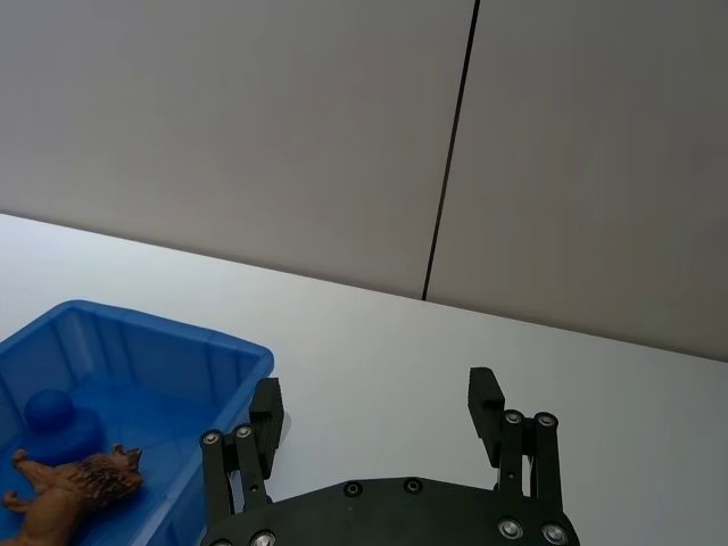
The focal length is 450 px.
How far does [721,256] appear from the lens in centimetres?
40.8

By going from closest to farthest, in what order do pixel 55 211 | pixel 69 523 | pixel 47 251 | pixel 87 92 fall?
pixel 69 523 → pixel 87 92 → pixel 47 251 → pixel 55 211

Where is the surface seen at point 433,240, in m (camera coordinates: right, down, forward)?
(0.078, -0.036, 0.486)

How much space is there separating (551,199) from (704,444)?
9.62 inches

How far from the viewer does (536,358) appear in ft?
1.43

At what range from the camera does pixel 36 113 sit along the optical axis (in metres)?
0.51

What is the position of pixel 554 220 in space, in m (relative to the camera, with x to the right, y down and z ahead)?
(0.188, -0.052, 0.436)

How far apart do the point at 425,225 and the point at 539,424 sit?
346 millimetres

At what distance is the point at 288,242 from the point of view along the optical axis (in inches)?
20.68

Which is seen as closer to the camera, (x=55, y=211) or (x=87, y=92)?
(x=87, y=92)

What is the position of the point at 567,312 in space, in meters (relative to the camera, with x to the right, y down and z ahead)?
(0.221, 0.042, 0.481)

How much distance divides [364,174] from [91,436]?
0.33 meters

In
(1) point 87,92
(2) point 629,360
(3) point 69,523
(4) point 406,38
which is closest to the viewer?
(3) point 69,523

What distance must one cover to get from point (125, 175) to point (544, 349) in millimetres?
506

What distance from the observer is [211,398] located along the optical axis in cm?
34.5

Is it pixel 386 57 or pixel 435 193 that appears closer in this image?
pixel 386 57

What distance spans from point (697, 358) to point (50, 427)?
0.58 m

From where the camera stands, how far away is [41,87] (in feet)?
1.61

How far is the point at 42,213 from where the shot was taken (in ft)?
1.88

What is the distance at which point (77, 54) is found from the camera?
0.47 m

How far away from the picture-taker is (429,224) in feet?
1.56

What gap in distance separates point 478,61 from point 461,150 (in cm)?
7.8

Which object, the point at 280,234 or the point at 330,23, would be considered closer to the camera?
the point at 330,23
